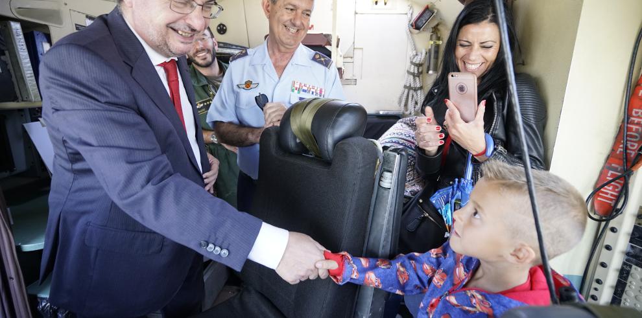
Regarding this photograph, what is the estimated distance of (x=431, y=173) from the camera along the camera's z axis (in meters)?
1.34

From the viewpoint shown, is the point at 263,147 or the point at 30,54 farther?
the point at 30,54

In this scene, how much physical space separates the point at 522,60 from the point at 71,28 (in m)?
2.12

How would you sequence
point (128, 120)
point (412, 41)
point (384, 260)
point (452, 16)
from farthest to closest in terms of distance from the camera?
point (412, 41) > point (452, 16) > point (384, 260) > point (128, 120)

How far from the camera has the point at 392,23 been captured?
14.7 ft

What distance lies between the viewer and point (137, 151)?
786 millimetres

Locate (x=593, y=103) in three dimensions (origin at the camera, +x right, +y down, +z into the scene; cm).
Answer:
(94, -19, 119)

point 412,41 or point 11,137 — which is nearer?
point 11,137

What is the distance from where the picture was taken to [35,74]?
1638mm

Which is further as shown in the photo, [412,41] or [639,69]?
[412,41]

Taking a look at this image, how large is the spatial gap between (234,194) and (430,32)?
3.28 m

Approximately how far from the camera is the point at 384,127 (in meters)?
4.04

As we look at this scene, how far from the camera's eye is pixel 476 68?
4.35ft

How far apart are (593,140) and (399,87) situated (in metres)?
3.61

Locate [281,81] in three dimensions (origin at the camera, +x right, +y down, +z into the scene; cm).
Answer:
(-21, -41, 184)

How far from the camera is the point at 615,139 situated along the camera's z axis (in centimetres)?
122

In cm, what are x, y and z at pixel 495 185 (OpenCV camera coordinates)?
(40, 6, 79)

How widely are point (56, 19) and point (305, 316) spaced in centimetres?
180

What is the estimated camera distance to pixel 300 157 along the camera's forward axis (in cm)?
106

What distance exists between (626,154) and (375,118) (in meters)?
3.25

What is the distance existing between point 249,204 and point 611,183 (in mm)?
1624

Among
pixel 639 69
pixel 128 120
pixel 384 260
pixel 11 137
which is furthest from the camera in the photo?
pixel 11 137

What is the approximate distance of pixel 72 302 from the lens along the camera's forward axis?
1.04 m
